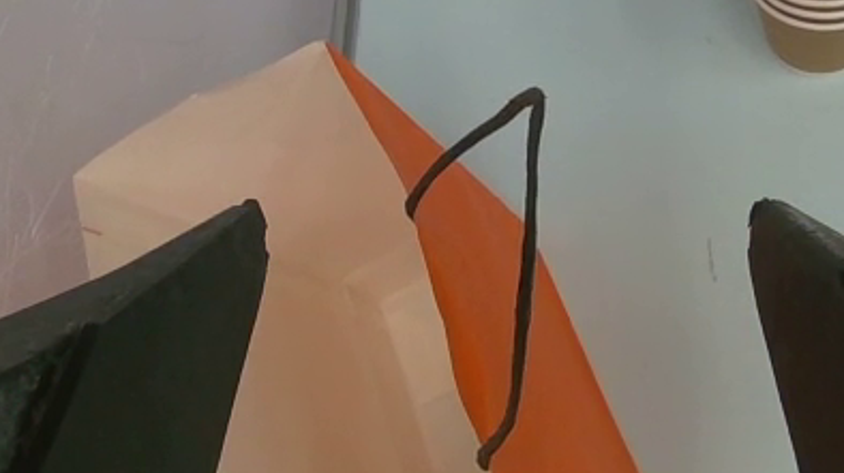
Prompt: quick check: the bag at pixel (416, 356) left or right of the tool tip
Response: left

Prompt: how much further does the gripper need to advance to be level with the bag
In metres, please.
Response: 0.133

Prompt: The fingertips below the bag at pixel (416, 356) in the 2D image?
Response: no

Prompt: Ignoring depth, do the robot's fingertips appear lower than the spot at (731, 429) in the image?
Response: no

